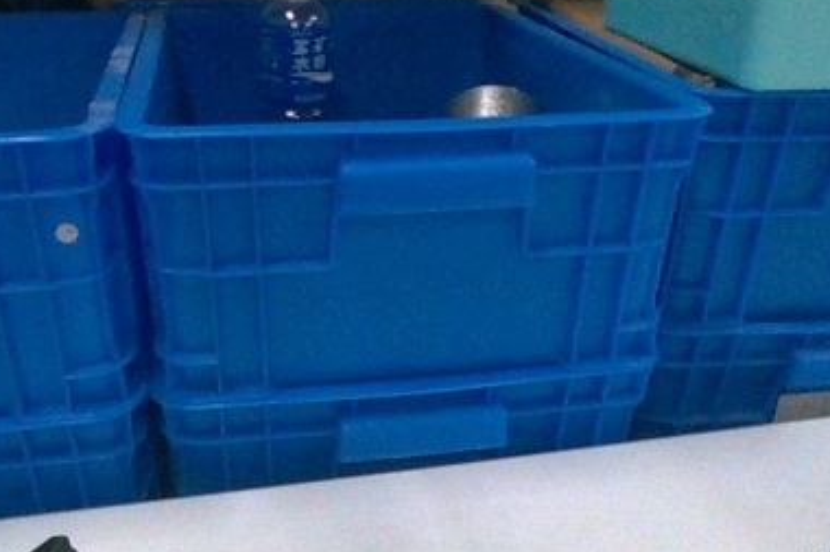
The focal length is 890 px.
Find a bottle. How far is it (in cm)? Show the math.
Pixel: (298, 73)
Edge pixels: (262, 41), (325, 36)
Apparent size = sqrt((325 - 262)**2 + (41 - 36)**2) = 63 px
Physical size ~ 5.2 cm
Depth = focal length * physical size / apparent size = 890 * 5.2 / 63 = 73.5 cm
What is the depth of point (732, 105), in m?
0.51
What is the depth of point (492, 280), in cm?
49.9
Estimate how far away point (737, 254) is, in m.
0.57
